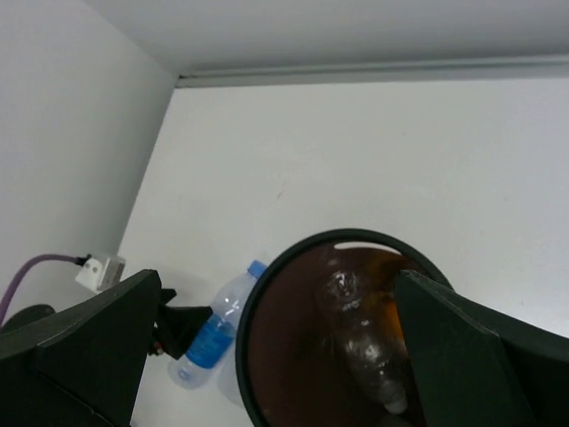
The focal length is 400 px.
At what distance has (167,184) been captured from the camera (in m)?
0.813

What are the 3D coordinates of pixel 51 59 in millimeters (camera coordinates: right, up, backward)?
(-453, 299, -767)

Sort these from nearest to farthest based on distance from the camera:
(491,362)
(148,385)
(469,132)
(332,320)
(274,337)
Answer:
(491,362) < (274,337) < (332,320) < (469,132) < (148,385)

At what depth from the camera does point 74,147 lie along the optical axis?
2.709 feet

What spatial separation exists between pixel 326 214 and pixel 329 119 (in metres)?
0.168

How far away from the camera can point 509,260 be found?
489mm

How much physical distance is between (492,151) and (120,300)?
549 millimetres

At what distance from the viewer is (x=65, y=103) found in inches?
31.50

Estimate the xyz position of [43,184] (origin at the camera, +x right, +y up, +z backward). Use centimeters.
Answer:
(-48.1, 5.7, -78.4)

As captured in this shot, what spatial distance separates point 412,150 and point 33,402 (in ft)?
1.916

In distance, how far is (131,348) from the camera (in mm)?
120

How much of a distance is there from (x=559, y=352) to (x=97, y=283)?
1.505ft

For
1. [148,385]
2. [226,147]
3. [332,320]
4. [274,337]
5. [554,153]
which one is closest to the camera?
[274,337]

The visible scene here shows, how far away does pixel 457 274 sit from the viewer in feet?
1.677

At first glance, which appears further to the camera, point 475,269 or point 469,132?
point 469,132

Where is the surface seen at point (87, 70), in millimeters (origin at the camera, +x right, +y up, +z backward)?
(-413, 299, -827)

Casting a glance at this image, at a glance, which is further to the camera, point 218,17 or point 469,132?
point 218,17

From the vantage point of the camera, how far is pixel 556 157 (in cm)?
49.9

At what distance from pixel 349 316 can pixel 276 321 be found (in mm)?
82

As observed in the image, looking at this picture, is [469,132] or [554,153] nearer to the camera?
[554,153]

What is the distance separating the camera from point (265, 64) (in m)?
0.809

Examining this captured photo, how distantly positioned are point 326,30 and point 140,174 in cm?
56.6

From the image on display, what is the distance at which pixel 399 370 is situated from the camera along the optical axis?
438mm
